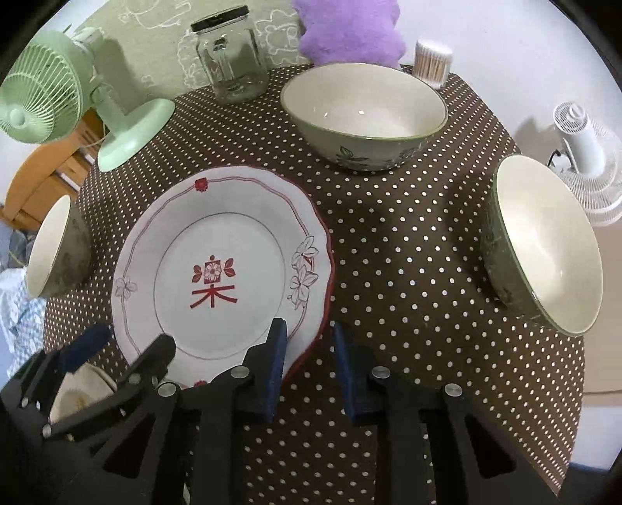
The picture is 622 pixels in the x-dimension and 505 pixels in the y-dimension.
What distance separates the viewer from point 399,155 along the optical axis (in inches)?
5.44

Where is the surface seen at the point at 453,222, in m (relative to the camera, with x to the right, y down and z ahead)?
(0.118, -0.035, 0.168)

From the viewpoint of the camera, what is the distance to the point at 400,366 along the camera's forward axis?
0.137 metres

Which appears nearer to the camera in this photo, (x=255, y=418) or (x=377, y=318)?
(x=255, y=418)

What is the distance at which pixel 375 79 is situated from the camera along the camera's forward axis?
161mm

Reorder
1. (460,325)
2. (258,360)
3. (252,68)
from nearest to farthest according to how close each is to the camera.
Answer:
(258,360) → (460,325) → (252,68)

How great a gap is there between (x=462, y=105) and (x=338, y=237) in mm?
287

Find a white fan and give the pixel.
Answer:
(583, 144)

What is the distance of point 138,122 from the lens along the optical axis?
260 mm

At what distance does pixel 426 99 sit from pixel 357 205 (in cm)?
11.0

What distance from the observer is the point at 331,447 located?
0.123m

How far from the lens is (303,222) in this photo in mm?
145

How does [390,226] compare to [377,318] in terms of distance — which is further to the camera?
[390,226]

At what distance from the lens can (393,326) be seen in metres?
0.147

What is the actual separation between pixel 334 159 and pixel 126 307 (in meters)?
0.193

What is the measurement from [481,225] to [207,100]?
392 millimetres

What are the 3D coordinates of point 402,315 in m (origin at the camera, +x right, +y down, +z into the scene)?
(0.062, 0.033, 0.149)

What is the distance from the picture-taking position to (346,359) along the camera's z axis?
8.8cm

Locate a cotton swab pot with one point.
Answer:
(432, 58)
